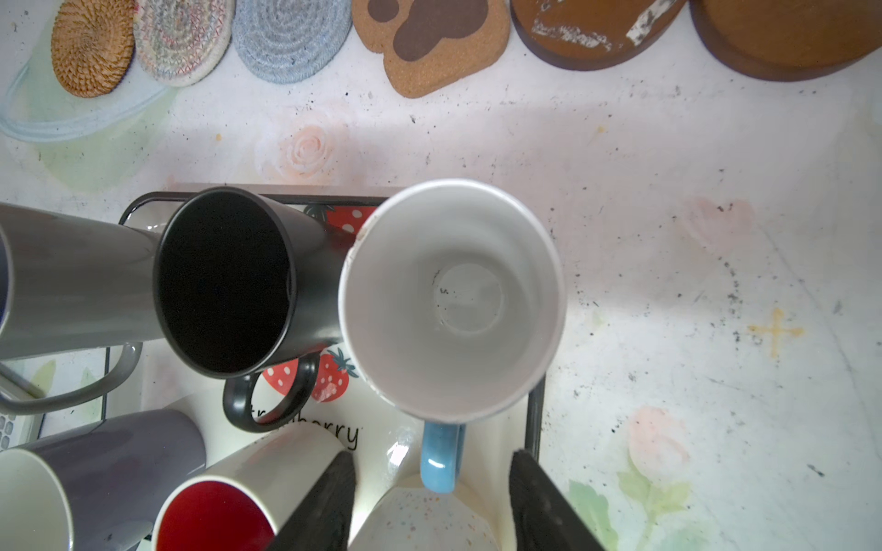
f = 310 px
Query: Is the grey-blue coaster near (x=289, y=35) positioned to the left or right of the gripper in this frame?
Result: Left
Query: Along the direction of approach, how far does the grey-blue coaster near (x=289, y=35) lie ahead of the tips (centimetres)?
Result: 24.1 centimetres
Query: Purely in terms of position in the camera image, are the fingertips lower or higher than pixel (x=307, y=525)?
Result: Higher
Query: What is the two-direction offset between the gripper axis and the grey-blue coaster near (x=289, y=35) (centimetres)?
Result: Left 10.9 centimetres, then up 14.7 centimetres
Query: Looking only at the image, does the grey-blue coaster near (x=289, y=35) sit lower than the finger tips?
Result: No
